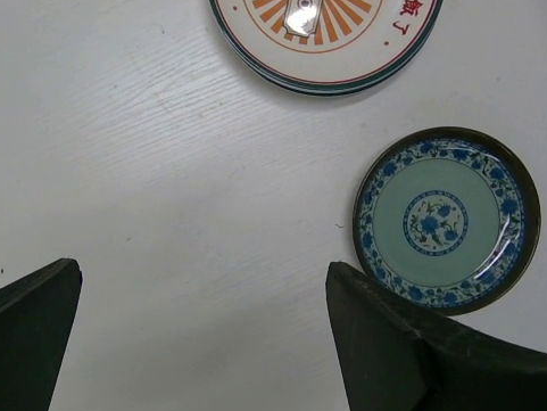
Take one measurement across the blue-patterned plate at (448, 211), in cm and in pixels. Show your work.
Actual size ~ 15.0 cm
Opposite edges: (367, 177), (530, 259)
Size in pixels = sqrt((530 - 367)**2 + (259 - 177)**2) = 182 px
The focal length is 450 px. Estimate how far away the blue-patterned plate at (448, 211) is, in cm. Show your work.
Distance from the camera = focal length * actual size / size in pixels = 450 * 15.0 / 182 = 37.1 cm
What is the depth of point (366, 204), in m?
0.357
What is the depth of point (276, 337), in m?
0.374
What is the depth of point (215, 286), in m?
0.371
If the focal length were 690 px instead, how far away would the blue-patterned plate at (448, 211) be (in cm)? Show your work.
Distance from the camera = focal length * actual size / size in pixels = 690 * 15.0 / 182 = 56.9 cm
